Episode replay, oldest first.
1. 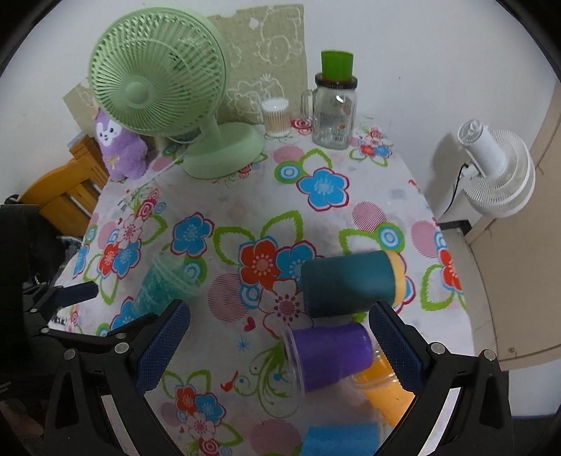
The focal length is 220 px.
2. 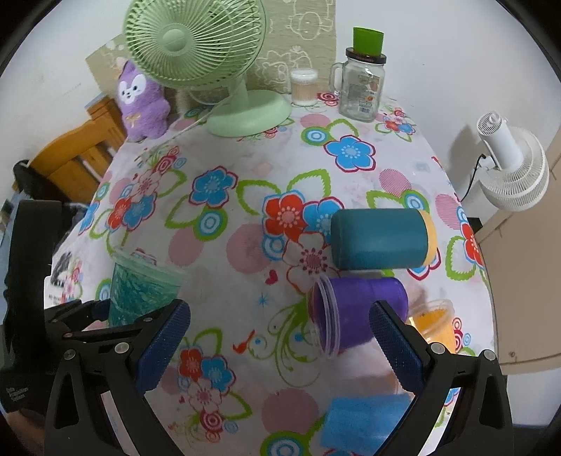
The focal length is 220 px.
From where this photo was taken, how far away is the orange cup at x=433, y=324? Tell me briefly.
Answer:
Somewhere near 5.5 inches.
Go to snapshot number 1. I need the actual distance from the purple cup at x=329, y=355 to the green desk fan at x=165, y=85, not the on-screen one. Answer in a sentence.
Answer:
It's about 12.9 inches.
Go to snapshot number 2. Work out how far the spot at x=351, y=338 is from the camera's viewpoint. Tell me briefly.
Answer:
Roughly 5.6 inches.
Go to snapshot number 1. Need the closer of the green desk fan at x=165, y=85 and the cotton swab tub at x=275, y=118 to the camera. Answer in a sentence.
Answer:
That would be the green desk fan.
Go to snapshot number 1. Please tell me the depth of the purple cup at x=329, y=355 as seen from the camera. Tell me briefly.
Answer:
6.4 inches, roughly.
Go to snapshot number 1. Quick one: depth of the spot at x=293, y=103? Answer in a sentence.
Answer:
The depth is 16.5 inches.
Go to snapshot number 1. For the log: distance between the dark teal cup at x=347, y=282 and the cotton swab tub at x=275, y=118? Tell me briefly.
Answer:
Around 13.3 inches, point to point.
